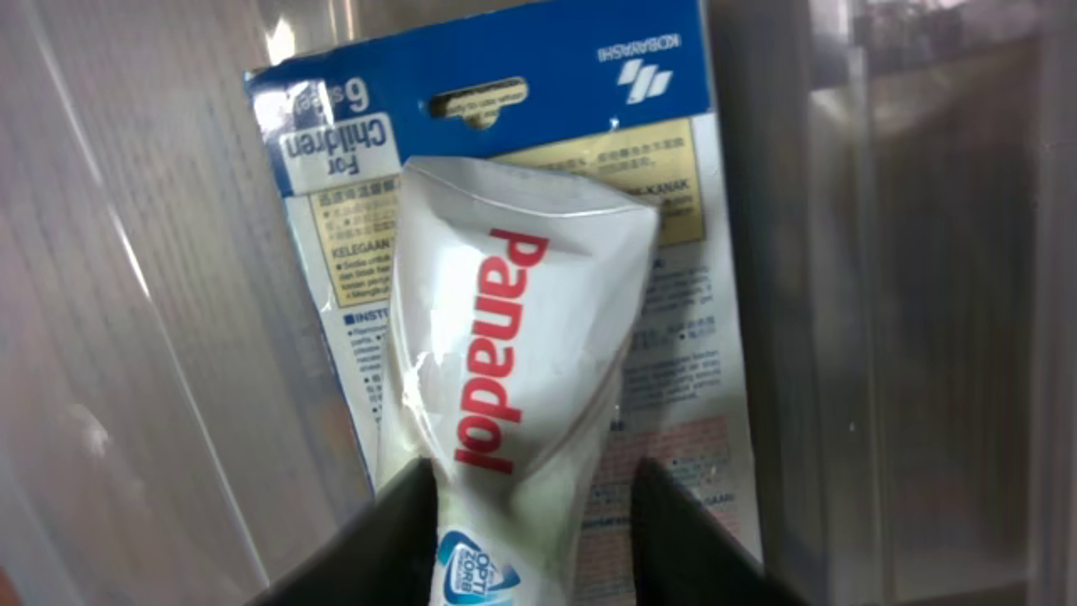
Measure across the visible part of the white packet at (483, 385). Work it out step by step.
Real size ≈ 4.5 cm
Endpoints: (388, 374), (617, 401)
Apparent size = √((617 - 388)² + (401 - 374)²) = 231 px
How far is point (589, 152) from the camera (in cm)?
11.7
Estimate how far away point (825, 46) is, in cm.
14.3
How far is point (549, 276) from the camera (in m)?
0.096
